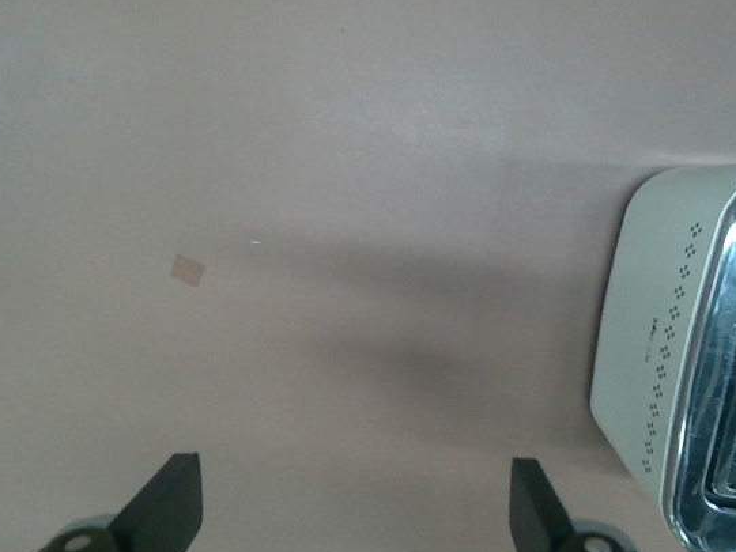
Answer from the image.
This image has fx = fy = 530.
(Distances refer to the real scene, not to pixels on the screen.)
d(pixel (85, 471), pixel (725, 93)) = 71.0 cm
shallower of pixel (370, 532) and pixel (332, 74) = pixel (332, 74)
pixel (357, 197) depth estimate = 47.9 cm
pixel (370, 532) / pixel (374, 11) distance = 49.6 cm
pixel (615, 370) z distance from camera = 41.2 cm
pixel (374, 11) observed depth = 45.1 cm
